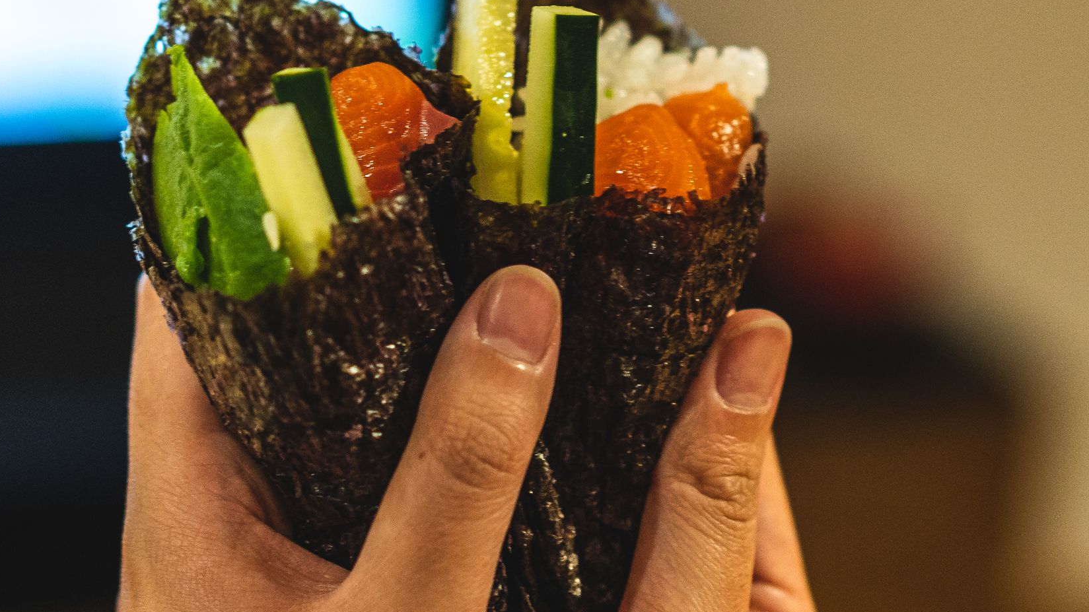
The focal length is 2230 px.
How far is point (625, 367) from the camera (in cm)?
35.5
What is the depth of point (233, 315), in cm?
32.6
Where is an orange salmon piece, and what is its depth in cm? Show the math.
Pixel: (384, 121)
Endpoints: (368, 65), (403, 189)
Size in the image = sqrt((403 - 368)^2 + (189 - 65)^2) = 129 px
Real size: about 2.0 cm
Depth = focal length * real size / size in the image = 2230 * 2.0 / 129 = 34.6 cm
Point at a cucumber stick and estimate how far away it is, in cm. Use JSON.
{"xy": [489, 65], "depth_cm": 36.2}
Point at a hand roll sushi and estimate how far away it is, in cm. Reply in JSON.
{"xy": [416, 216], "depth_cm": 33.3}
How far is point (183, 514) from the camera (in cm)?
35.7
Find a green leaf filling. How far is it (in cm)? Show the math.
Pixel: (209, 194)
Endpoints: (170, 49), (239, 296)
Size in the image = sqrt((239 - 170)^2 + (296 - 49)^2) = 256 px
Real size: about 3.8 cm
Depth = focal length * real size / size in the image = 2230 * 3.8 / 256 = 33.1 cm
